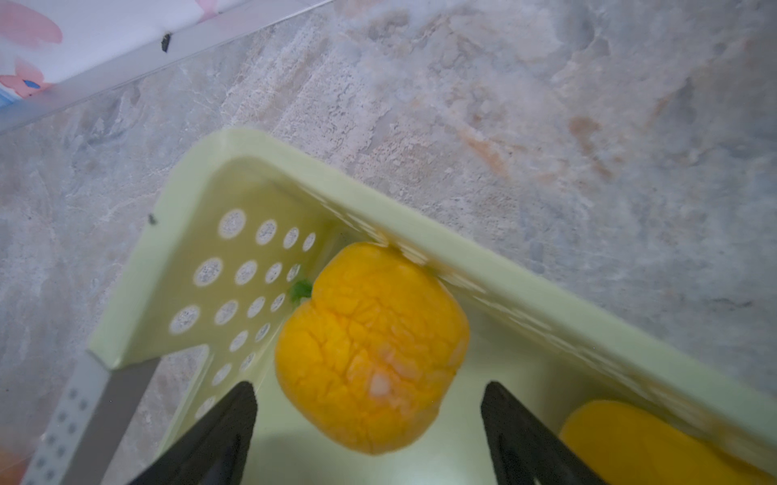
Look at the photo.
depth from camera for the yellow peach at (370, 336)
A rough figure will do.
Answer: 8 centimeters
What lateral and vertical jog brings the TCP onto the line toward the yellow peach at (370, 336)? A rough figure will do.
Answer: 0 centimeters to the left, then 3 centimeters up
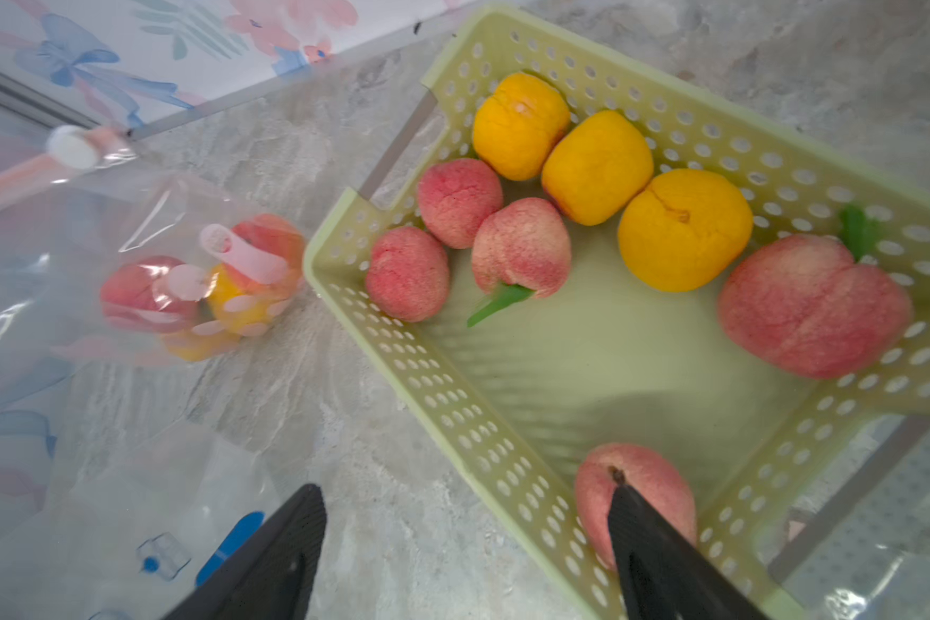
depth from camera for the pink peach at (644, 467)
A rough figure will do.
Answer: 19 centimeters
